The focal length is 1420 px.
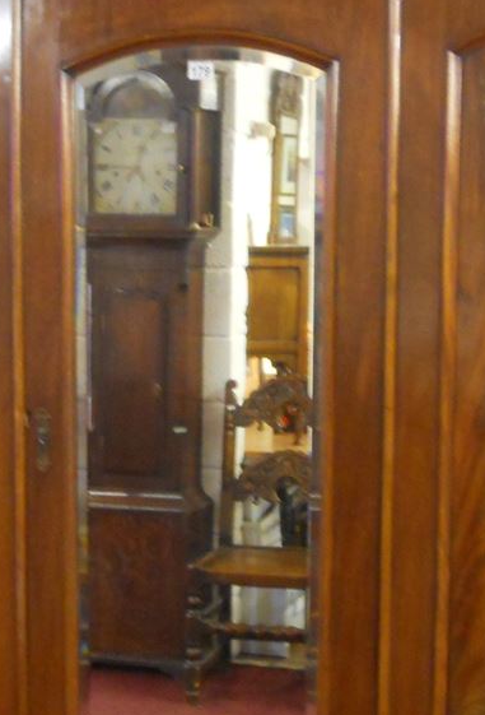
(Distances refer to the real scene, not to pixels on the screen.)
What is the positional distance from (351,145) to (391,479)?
53cm

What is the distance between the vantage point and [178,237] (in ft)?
7.89

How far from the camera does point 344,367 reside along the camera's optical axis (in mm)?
2285

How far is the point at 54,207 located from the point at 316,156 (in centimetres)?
46

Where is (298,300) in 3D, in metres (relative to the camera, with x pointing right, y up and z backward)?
(0.09, 0.09, -2.32)

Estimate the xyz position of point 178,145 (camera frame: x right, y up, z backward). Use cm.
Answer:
(-11, 35, -239)

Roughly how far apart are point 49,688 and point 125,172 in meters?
0.90

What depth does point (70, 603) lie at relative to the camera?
2441 millimetres

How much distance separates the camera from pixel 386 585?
2.27 meters

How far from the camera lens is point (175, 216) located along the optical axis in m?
2.40

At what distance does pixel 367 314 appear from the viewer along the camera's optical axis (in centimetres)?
227

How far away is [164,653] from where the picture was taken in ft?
8.06

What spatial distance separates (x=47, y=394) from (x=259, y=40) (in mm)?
683

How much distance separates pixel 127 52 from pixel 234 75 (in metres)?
0.19

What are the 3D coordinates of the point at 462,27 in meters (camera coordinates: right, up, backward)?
(0.33, 0.50, -2.19)

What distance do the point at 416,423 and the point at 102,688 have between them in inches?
28.9

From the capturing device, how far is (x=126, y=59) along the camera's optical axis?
7.82ft

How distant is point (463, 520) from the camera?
87.6 inches
